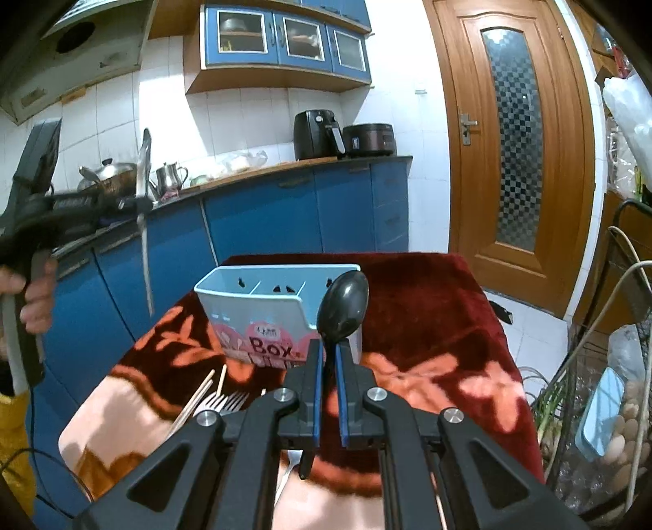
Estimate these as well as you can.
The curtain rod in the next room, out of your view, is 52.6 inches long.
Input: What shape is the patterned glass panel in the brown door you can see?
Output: A tall, narrow oval
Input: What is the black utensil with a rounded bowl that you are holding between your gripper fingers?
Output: Spoon
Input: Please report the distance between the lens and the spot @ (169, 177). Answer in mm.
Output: 884
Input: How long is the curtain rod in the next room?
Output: 52.6 inches
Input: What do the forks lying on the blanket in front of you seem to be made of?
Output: Metal
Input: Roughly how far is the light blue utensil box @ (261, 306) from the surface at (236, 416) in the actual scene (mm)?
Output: 183
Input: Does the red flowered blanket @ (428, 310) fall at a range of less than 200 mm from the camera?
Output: no
